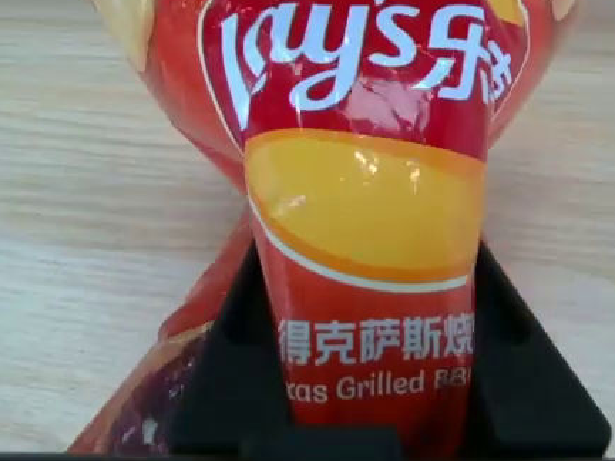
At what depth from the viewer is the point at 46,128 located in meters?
0.241

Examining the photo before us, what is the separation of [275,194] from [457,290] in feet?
0.102

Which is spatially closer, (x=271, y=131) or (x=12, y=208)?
(x=271, y=131)

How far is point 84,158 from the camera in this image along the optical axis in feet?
0.754

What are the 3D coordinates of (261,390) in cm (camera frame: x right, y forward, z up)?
(-0.7, 7.2, -2.5)

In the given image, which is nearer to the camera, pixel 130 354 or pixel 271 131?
pixel 271 131

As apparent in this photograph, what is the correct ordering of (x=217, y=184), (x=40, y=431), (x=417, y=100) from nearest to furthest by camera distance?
(x=417, y=100)
(x=40, y=431)
(x=217, y=184)

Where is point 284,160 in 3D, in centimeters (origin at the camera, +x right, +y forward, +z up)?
(-0.3, 6.8, 1.0)

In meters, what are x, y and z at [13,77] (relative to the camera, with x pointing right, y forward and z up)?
(-0.163, 0.262, 0.085)

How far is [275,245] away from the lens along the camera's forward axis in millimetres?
69

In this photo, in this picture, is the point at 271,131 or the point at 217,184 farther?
the point at 217,184

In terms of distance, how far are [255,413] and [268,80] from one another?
0.162 feet

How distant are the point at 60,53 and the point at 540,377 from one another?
29.3 cm

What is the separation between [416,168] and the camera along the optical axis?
65 mm

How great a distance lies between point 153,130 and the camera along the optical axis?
0.235m

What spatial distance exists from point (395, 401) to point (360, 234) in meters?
0.026

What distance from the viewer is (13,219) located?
0.711 feet

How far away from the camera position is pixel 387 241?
0.215 ft

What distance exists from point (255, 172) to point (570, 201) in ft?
0.592

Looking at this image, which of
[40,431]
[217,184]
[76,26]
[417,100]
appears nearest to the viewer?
[417,100]

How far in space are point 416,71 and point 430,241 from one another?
2.4 centimetres

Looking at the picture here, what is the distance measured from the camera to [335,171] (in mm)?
66

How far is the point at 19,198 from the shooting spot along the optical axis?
0.222 m
